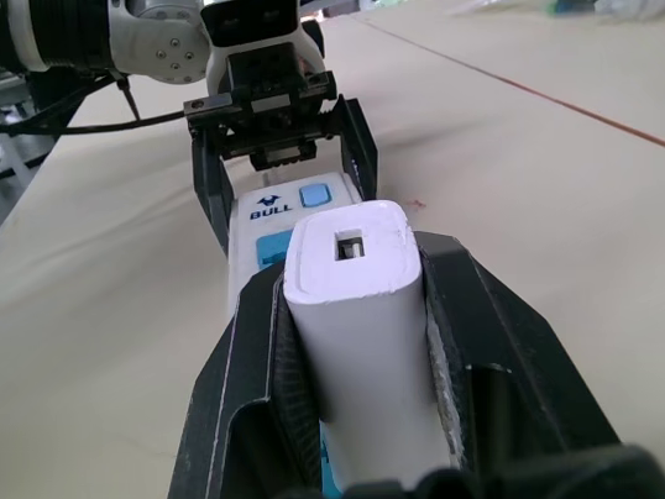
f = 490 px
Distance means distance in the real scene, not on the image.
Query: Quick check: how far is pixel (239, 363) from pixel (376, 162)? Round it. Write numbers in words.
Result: Seven inches.
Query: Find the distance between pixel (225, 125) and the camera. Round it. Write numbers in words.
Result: Nine inches.
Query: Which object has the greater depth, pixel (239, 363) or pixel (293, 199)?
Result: Pixel (293, 199).
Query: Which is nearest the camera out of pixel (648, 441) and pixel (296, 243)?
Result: Pixel (296, 243).
